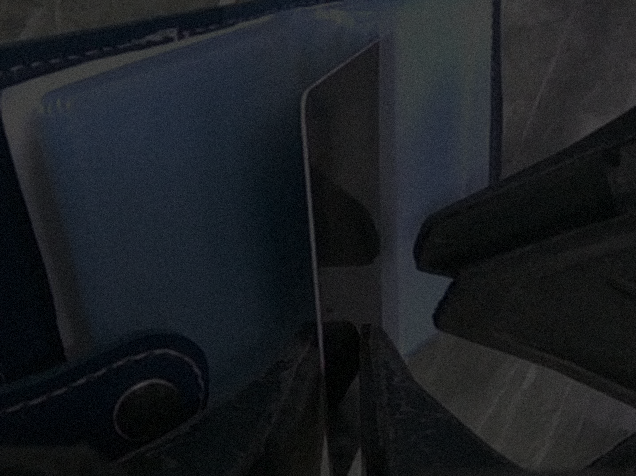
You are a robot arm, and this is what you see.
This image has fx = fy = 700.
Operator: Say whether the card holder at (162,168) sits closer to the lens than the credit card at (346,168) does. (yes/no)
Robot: yes
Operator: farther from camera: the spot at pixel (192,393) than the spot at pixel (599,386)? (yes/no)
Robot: no
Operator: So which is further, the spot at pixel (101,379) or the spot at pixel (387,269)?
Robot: the spot at pixel (387,269)
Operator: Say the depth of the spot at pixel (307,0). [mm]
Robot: approximately 147 mm
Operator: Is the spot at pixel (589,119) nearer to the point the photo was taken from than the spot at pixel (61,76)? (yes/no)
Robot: no
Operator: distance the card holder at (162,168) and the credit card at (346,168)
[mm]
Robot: approximately 45 mm
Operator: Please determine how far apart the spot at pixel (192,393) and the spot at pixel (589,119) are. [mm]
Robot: approximately 212 mm
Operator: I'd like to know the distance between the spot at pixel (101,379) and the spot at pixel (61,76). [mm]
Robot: approximately 42 mm
